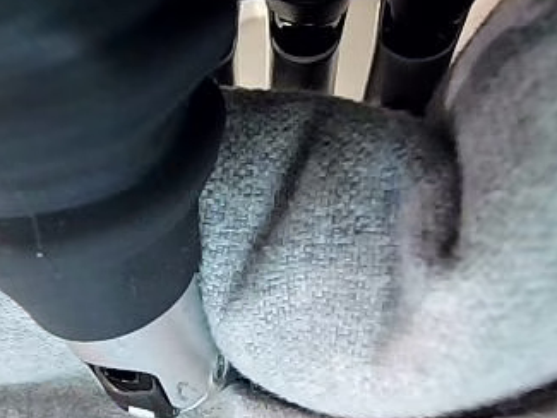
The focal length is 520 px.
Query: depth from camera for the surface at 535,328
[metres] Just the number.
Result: 0.079
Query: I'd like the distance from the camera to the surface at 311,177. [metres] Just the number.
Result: 0.080
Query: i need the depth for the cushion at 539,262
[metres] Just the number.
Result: 0.077
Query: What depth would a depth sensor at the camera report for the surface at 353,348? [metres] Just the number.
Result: 0.080
